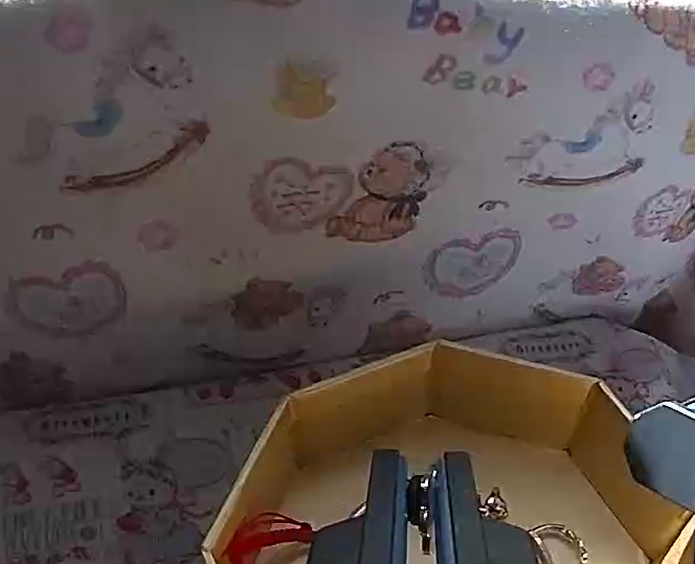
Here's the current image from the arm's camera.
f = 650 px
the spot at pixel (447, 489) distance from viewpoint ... 103 mm
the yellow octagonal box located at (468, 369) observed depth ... 190 mm
